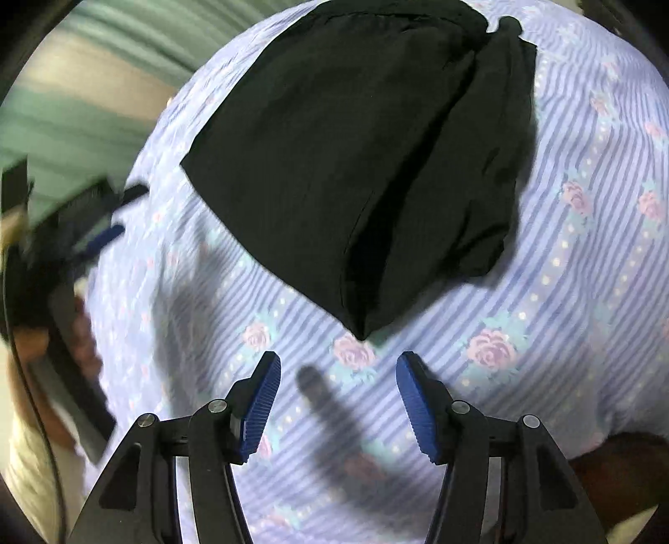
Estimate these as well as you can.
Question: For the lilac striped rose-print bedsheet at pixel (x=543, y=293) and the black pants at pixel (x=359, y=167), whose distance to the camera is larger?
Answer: the black pants

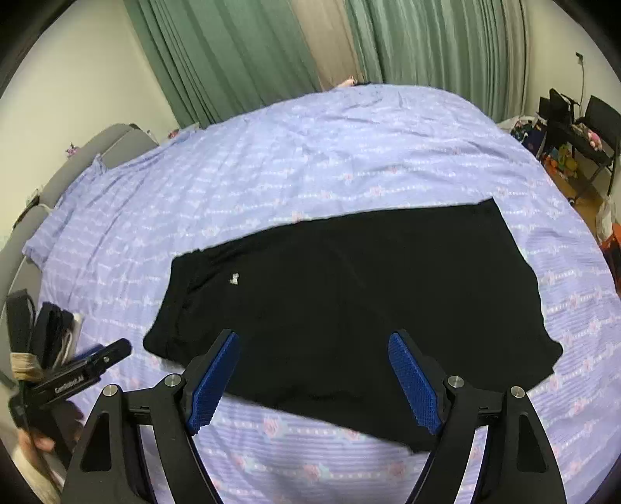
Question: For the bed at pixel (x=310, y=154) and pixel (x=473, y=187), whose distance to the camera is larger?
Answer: the bed at pixel (x=310, y=154)

